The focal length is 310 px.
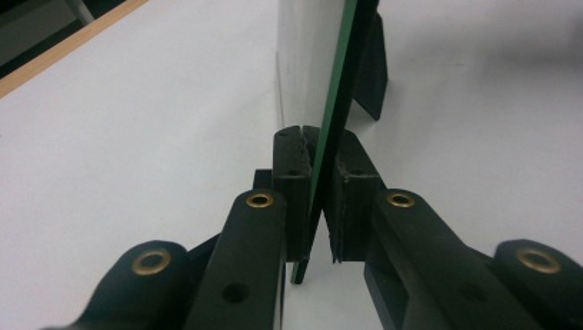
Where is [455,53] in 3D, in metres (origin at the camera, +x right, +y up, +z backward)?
(0.129, 0.088, -0.244)

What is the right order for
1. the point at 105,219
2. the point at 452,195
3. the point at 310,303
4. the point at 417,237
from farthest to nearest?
1. the point at 105,219
2. the point at 452,195
3. the point at 310,303
4. the point at 417,237

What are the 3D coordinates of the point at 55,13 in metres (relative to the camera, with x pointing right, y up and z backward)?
(-1.023, 0.656, -1.342)

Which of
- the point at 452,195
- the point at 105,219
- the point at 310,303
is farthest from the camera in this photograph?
the point at 105,219

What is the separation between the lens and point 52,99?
28.6 centimetres

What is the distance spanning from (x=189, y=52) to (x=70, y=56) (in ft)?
0.467

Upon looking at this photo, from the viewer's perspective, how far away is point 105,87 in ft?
0.934

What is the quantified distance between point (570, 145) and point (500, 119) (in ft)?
0.123

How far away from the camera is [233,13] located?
0.348m

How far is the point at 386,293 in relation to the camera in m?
0.074

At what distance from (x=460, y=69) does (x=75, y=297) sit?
286 millimetres

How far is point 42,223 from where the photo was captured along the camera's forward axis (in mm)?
195

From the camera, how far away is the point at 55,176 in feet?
0.725

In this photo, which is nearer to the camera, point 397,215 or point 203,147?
point 397,215

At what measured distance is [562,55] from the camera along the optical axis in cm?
22.4

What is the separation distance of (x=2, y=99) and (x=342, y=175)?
0.369 metres

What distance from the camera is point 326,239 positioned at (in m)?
0.161

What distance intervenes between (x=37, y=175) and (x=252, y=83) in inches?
6.78

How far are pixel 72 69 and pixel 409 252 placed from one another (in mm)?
374

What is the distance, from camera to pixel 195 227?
177mm

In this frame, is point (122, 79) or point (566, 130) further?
point (122, 79)

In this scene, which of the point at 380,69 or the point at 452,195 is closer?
the point at 452,195

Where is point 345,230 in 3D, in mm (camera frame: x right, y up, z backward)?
(15, -18, -85)
